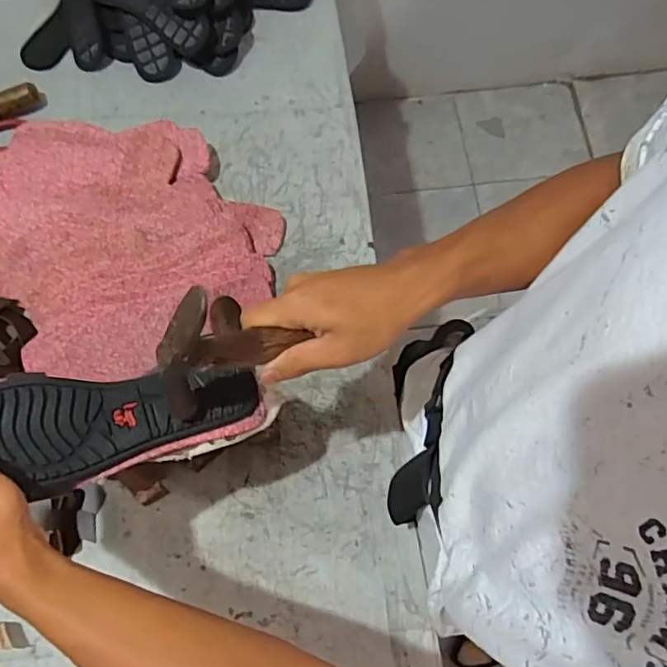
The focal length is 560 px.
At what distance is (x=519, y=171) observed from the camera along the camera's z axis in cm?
154.7

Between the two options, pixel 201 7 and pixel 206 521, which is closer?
pixel 206 521

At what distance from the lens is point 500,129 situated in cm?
158.3

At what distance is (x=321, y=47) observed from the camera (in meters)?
0.782

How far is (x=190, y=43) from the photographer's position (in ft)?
2.399

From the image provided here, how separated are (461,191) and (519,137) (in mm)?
230

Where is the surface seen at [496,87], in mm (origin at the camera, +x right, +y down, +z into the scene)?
(451, -681, 1614)

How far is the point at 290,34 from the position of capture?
0.787 meters

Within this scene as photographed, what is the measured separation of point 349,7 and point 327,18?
61.5 centimetres

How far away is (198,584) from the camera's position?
1.844 ft

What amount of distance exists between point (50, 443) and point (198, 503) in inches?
9.27

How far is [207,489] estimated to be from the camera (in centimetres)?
59.4

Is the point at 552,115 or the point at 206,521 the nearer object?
the point at 206,521

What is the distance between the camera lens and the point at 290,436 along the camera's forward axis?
0.613m

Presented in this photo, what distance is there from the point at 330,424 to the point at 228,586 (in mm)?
202

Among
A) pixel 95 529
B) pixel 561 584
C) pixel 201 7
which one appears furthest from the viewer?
pixel 201 7

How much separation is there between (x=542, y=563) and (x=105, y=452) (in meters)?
0.301

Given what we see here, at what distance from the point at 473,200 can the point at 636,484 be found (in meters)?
1.367

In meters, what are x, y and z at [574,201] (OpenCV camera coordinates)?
(0.168, -0.092, 0.406)

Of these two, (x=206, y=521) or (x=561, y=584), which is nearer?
(x=561, y=584)

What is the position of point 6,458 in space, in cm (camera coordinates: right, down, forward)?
(-22.6, 8.7, 36.8)

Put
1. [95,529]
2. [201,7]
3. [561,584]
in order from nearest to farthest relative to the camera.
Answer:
[561,584] < [95,529] < [201,7]

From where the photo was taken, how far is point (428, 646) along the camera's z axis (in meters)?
0.544
